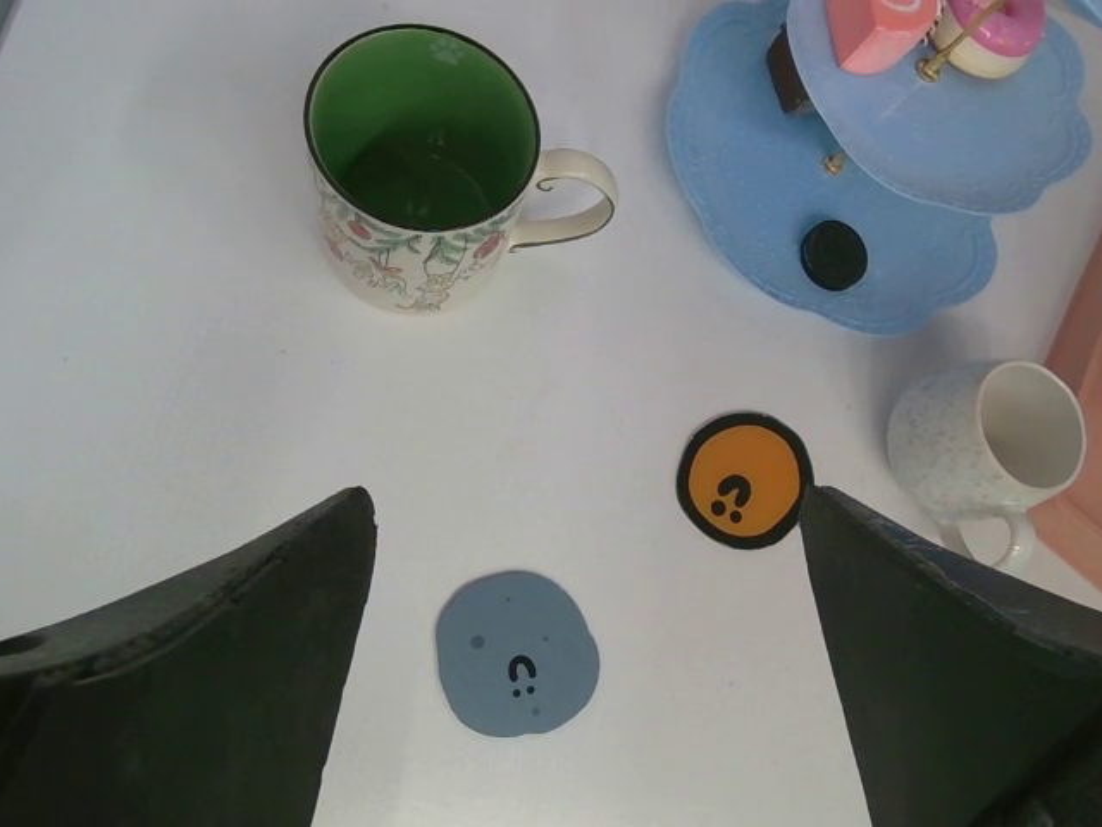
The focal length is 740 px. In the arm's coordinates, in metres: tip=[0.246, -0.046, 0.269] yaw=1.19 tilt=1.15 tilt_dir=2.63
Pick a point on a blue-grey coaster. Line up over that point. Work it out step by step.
Blue-grey coaster: pixel (513, 638)
Where the gripper would land: (455, 565)
Offset right in the image ≈ 0.032 m
Offset up in the image ≈ -0.038 m
Image right, in the arm's axes = (cos(yaw), sin(yaw)) = (cos(1.19), sin(1.19)) = (0.372, 0.928)
Image up, in the arm's axes = (-sin(yaw), cos(yaw)) = (-0.928, 0.372)
Move = offset right × image right + offset up × image up = 0.032 × (0.372, 0.928) + (-0.038) × (-0.928, 0.372) = (0.047, 0.016) m
Goal = tip + move = (0.246, -0.046) + (0.047, 0.016) = (0.293, -0.030) m
Length of the move = √(0.047² + 0.016²) = 0.050 m
Lined up before the move (within 0.02 m)? 0.050 ≥ 0.02, so no
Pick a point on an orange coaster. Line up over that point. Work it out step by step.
Orange coaster: pixel (746, 478)
Where the gripper would land: (455, 565)
Offset right in the image ≈ 0.171 m
Offset up in the image ≈ 0.054 m
Image right, in the arm's axes = (cos(yaw), sin(yaw)) = (cos(1.19), sin(1.19)) = (0.372, 0.928)
Image up, in the arm's axes = (-sin(yaw), cos(yaw)) = (-0.928, 0.372)
Move = offset right × image right + offset up × image up = 0.171 × (0.372, 0.928) + 0.054 × (-0.928, 0.372) = (0.013, 0.179) m
Goal = tip + move = (0.246, -0.046) + (0.013, 0.179) = (0.259, 0.133) m
Length of the move = √(0.013² + 0.179²) = 0.179 m
Lined up before the move (within 0.02 m)? 0.179 ≥ 0.02, so no
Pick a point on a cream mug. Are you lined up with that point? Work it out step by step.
Cream mug: pixel (985, 466)
Where the gripper would land: (455, 565)
Offset right in the image ≈ 0.274 m
Offset up in the image ≈ 0.050 m
Image right, in the arm's axes = (cos(yaw), sin(yaw)) = (cos(1.19), sin(1.19)) = (0.372, 0.928)
Image up, in the arm's axes = (-sin(yaw), cos(yaw)) = (-0.928, 0.372)
Move = offset right × image right + offset up × image up = 0.274 × (0.372, 0.928) + 0.050 × (-0.928, 0.372) = (0.056, 0.273) m
Goal = tip + move = (0.246, -0.046) + (0.056, 0.273) = (0.302, 0.227) m
Length of the move = √(0.056² + 0.273²) = 0.279 m
Lined up (within 0.02 m)? 0.279 ≥ 0.02, so no
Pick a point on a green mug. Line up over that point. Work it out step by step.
Green mug: pixel (422, 130)
Where the gripper would land: (455, 565)
Offset right in the image ≈ -0.031 m
Offset up in the image ≈ 0.229 m
Image right, in the arm's axes = (cos(yaw), sin(yaw)) = (cos(1.19), sin(1.19)) = (0.372, 0.928)
Image up, in the arm's axes = (-sin(yaw), cos(yaw)) = (-0.928, 0.372)
Move = offset right × image right + offset up × image up = -0.031 × (0.372, 0.928) + 0.229 × (-0.928, 0.372) = (-0.224, 0.056) m
Goal = tip + move = (0.246, -0.046) + (-0.224, 0.056) = (0.022, 0.010) m
Length of the move = √((-0.224)² + 0.056²) = 0.231 m
Lined up before the move (within 0.02 m)? 0.231 ≥ 0.02, so no
